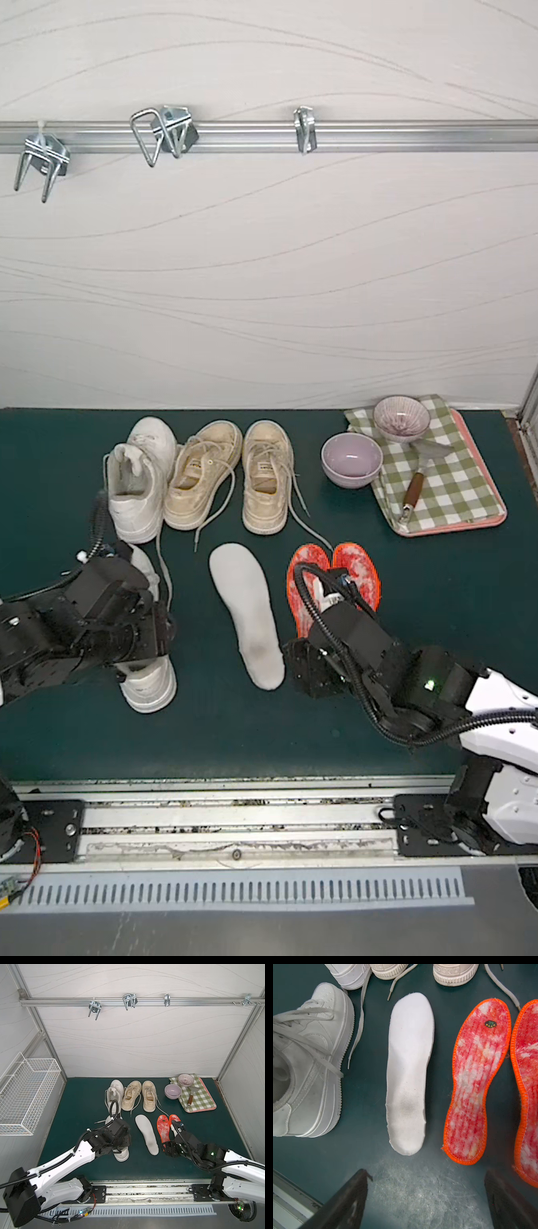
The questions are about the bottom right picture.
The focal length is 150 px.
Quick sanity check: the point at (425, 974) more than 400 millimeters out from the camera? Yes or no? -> No.
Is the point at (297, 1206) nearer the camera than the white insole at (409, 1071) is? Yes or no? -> No.
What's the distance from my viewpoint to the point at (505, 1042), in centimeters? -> About 20.2 centimeters.
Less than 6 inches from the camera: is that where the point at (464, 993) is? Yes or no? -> No.
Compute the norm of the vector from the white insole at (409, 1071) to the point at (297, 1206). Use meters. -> About 0.281 meters.
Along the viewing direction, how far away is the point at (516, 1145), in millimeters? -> About 170 millimeters.
